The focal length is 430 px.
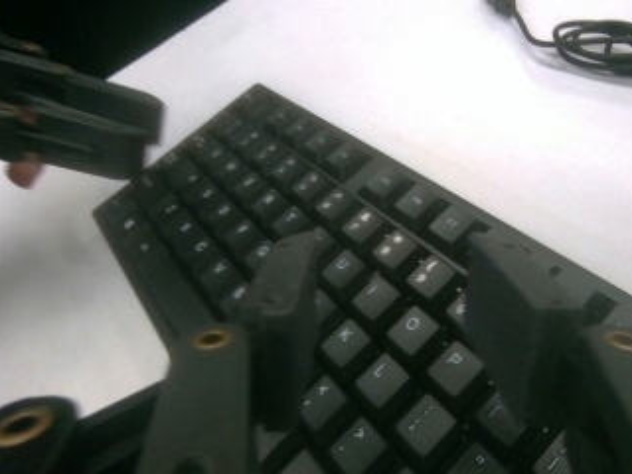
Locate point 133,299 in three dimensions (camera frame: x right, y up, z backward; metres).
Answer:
(-0.092, -0.032, -0.226)

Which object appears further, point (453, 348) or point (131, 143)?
point (131, 143)

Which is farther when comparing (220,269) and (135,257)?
(135,257)

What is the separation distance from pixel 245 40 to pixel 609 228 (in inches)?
12.34

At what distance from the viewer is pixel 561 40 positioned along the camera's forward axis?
220mm

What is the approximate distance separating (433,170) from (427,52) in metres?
0.11

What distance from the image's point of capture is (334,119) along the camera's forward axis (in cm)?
26.1

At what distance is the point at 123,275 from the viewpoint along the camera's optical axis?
0.786 feet

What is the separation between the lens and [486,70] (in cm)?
24.2

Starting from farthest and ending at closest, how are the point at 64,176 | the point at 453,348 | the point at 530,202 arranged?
1. the point at 64,176
2. the point at 530,202
3. the point at 453,348

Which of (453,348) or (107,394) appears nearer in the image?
(453,348)

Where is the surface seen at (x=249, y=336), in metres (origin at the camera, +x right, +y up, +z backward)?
(-0.011, -0.016, -0.070)

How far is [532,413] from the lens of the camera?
0.07 metres

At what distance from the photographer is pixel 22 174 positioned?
0.22 m

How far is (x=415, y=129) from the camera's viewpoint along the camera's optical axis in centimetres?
23.2

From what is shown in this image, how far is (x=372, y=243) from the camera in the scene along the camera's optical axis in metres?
0.17

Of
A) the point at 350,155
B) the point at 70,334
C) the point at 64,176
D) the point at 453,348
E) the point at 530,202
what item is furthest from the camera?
the point at 64,176

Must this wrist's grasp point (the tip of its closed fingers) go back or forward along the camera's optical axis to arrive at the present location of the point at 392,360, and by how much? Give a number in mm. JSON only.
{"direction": "forward", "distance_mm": 27}

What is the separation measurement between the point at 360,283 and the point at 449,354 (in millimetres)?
44

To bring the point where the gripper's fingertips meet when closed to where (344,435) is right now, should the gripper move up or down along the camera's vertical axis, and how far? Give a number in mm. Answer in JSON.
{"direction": "down", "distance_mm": 52}

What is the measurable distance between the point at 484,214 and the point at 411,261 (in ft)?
0.11

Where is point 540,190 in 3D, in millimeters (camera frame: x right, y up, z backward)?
(99, 21, -182)

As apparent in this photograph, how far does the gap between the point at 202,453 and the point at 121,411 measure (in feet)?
0.07

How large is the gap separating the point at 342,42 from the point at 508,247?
0.884 ft

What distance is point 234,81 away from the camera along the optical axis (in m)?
0.33

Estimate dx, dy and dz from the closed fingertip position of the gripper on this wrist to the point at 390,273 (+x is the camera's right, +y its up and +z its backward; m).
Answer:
(0.009, -0.005, -0.047)

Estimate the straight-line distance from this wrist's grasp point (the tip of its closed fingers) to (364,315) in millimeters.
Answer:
45
